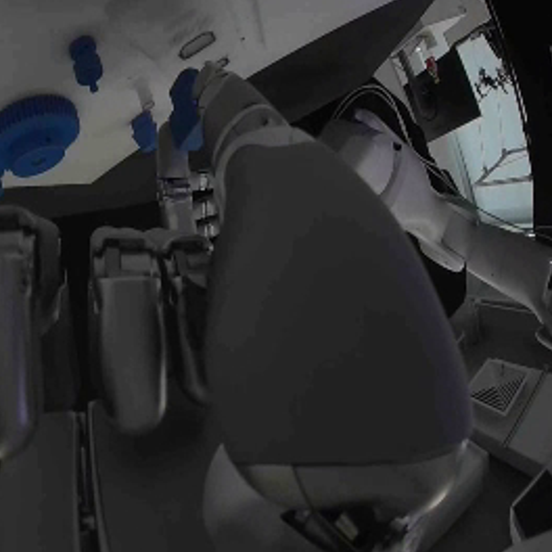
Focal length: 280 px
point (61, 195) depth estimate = 25 cm
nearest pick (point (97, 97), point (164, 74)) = point (97, 97)
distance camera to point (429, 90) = 141 cm
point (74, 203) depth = 30 cm
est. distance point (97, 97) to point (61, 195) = 17 cm
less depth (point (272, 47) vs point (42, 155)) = point (42, 155)
